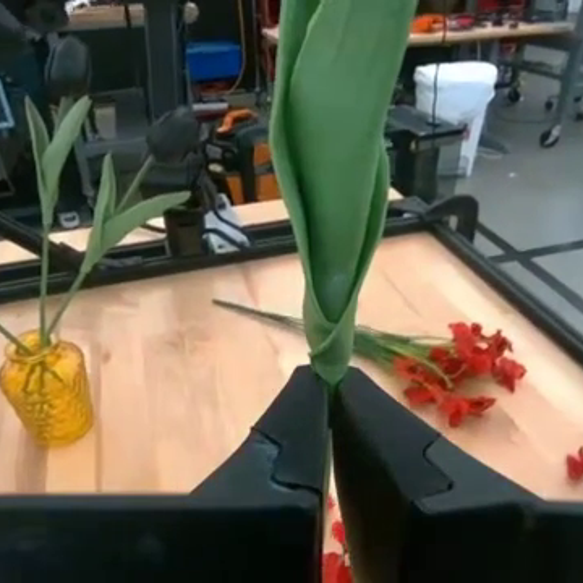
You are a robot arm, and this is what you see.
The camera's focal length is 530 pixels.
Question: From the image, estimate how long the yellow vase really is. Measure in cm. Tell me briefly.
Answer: The true length of the yellow vase, not its pixel size, is 10.7 centimetres.

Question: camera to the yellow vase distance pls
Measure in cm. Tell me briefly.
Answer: The distance from the camera to the yellow vase is 44.3 centimetres.

